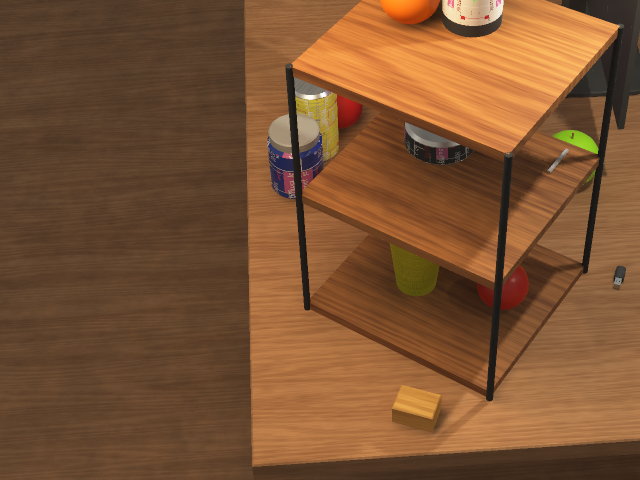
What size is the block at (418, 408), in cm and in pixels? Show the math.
Physical span ≈ 5.1 cm
Opposite edges: (394, 402), (438, 414)
Apparent span = √((438 − 394)² + (414 − 402)²) = 46 px
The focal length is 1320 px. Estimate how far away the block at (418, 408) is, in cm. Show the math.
Distance from the camera = focal length × physical span ÷ apparent span = 1320 × 5.1 ÷ 46 = 146.3 cm
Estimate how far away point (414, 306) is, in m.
1.630
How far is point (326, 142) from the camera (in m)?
1.816
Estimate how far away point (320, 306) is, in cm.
163.7
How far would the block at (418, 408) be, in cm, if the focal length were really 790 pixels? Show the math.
Distance from the camera = focal length × physical span ÷ apparent span = 790 × 5.1 ÷ 46 = 87.6 cm
